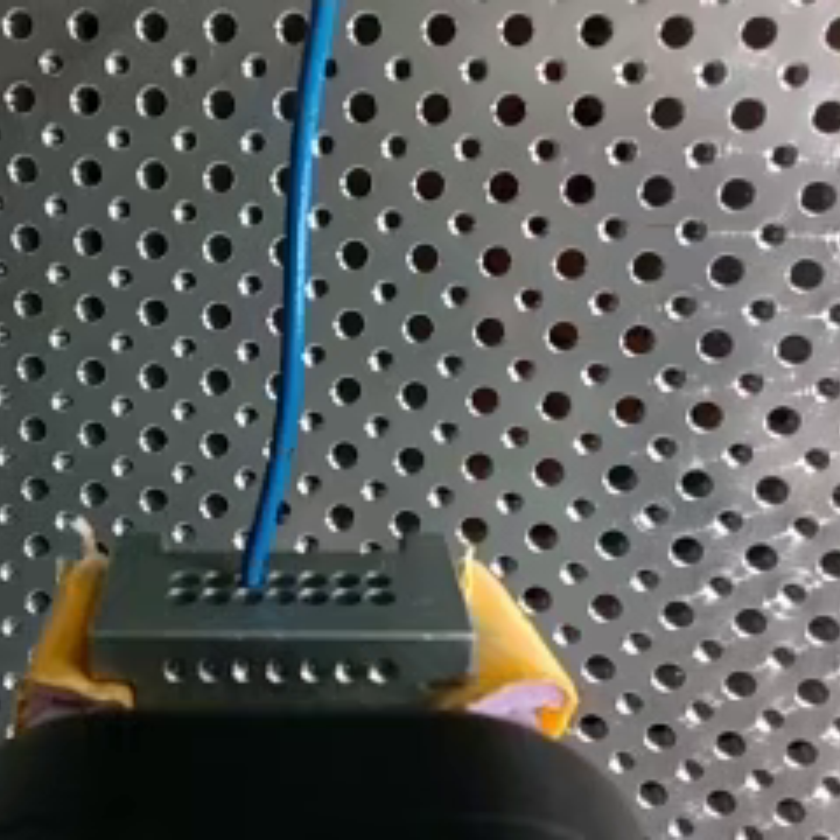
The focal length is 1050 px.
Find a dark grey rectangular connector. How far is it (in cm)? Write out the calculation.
Location: (351, 635)
Opposite edges: (96, 621), (467, 621)
Size in pixels = 467 − 96 = 371 px
Real size ≈ 4.0 cm
Depth = focal length × real size / size in pixels = 1050 × 4.0 / 371 = 11.3 cm
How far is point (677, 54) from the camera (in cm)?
27.3
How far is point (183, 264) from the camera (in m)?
0.31
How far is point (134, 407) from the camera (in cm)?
32.8
